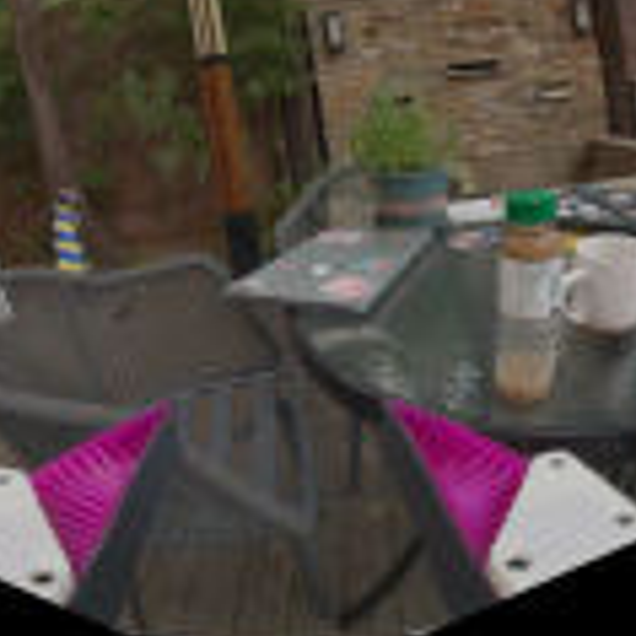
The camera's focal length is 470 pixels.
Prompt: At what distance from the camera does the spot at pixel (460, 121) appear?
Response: Approximately 3.55 meters.

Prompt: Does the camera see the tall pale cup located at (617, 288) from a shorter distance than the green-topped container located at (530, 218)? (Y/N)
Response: N.

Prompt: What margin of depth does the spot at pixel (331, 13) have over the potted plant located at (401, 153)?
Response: Approximately 2.23 meters.

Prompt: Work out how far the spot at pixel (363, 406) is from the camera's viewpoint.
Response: Approximately 0.45 meters.

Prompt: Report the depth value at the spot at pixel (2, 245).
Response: Approximately 3.13 meters.

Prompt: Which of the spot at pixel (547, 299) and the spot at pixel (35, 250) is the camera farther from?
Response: The spot at pixel (35, 250).

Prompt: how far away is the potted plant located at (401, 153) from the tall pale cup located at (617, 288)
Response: Approximately 0.53 meters.

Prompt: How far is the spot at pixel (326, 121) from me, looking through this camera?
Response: Approximately 3.45 meters.

